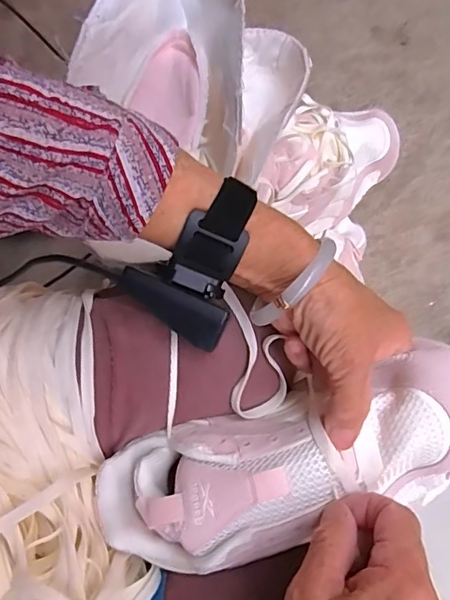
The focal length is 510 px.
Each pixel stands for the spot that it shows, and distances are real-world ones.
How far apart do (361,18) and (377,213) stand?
35.0 cm

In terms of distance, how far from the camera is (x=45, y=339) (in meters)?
0.357

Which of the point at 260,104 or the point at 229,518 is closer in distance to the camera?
the point at 229,518

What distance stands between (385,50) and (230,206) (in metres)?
0.700

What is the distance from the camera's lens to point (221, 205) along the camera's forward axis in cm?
27.5

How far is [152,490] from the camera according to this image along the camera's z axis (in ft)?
1.083

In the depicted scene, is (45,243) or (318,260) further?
(45,243)

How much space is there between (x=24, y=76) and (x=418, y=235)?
0.645m

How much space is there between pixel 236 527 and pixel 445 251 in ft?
1.934

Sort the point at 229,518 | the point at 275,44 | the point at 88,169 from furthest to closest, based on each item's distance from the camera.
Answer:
1. the point at 275,44
2. the point at 229,518
3. the point at 88,169

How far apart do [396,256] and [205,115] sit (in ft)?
1.509

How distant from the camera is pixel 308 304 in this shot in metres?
0.281

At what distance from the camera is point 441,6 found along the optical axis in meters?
0.817

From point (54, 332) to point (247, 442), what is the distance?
154mm

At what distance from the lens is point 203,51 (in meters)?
0.363

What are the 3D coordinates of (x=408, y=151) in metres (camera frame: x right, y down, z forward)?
(0.285, -0.231, 0.775)

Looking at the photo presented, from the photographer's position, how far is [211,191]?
0.894 feet

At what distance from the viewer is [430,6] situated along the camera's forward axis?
0.820 metres

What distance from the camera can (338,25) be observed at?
83.6 centimetres

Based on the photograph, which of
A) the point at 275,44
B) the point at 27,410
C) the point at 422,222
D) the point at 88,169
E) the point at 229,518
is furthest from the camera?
the point at 422,222

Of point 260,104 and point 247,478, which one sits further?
point 260,104

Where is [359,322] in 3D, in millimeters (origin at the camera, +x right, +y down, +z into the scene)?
(74, 12, 277)

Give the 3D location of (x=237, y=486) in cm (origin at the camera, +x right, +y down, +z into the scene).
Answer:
(0.7, 10.6, 29.8)
